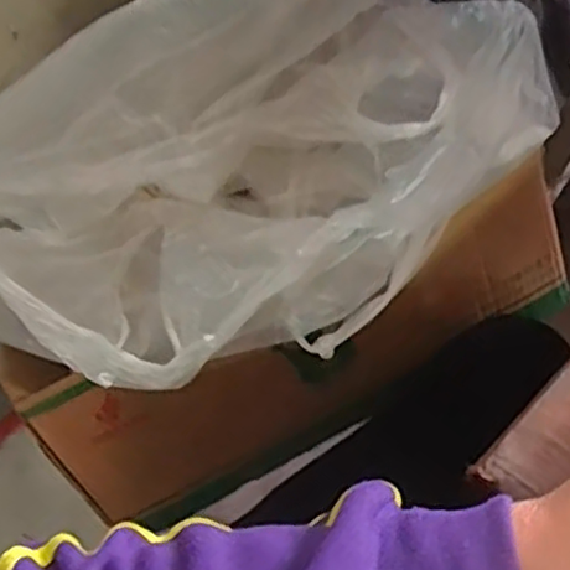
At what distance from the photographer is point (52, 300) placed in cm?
56.4

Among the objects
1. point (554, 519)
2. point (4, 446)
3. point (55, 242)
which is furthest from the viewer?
point (4, 446)

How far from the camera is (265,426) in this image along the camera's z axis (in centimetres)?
63.5

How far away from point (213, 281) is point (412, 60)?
23.6 cm

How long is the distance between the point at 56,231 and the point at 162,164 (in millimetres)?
92

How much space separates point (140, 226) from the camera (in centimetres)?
56.3

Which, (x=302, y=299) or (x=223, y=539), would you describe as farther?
(x=302, y=299)

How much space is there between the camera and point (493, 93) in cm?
51.6

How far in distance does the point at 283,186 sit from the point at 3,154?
18.4cm

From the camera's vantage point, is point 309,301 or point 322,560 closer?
point 322,560

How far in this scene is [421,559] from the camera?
27.9 centimetres

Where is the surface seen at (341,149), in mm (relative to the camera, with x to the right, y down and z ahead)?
(42, -101, 601)

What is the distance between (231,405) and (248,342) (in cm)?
10.3

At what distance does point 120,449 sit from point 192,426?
0.174ft

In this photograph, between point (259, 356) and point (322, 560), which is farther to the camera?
point (259, 356)

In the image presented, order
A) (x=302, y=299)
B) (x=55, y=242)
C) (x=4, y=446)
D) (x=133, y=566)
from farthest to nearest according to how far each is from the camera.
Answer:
(x=4, y=446), (x=55, y=242), (x=302, y=299), (x=133, y=566)

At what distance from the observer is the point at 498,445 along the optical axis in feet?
1.024

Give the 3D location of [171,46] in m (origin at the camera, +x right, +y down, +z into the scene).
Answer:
(-0.068, -0.145, 0.503)

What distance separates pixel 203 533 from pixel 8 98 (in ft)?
1.006

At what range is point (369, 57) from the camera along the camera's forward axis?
0.602 meters

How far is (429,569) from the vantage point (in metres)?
0.275

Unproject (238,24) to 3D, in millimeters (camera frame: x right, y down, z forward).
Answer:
(-29, -165, 517)

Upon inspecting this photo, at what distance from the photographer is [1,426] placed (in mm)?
1042
